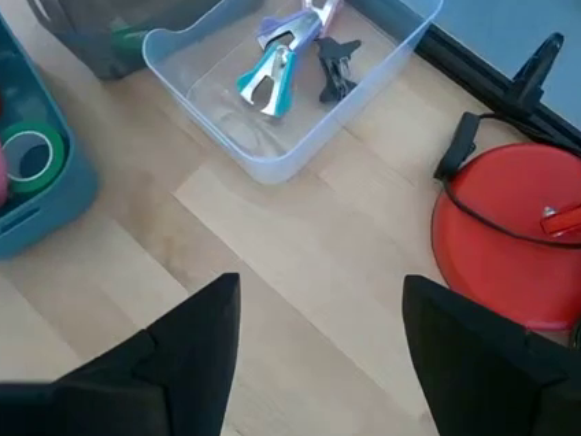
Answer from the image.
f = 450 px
- the depth at the green roll seen at <32, 158>?
- 14.8 inches
- Need the closer of pixel <262, 63> and pixel <515, 34> to the camera.
- pixel <262, 63>
- Which is the closer of the two, pixel <217, 247> or pixel <520, 29>?
- pixel <217, 247>
